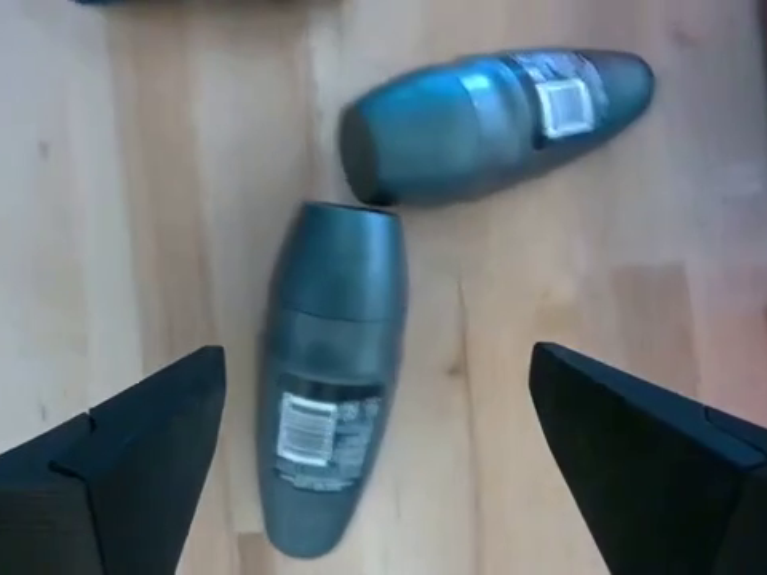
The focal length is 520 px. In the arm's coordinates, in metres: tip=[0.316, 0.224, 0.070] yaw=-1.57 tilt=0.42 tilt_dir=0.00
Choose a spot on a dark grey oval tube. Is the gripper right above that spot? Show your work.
Dark grey oval tube: pixel (337, 296)
Going straight down, the gripper lands at: (378, 358)
Gap right in the image ≈ -0.011 m
Gap up in the image ≈ 0.018 m
Image right, in the arm's axes = (cos(yaw), sin(yaw)) = (cos(-1.57), sin(-1.57)) = (0.001, -1.000)
Image up, in the arm's axes = (-sin(yaw), cos(yaw)) = (1.000, 0.001)
Move = gap right × image right + gap up × image up = -0.011 × (0.001, -1.000) + 0.018 × (1.000, 0.001) = (0.018, 0.011) m
New position = tip + move = (0.316, 0.224) + (0.018, 0.011) = (0.334, 0.235) m
Length of the move = √(0.018² + 0.011²) = 0.021 m
Lined up (within 0.02 m)? 0.021 ≥ 0.02, so no
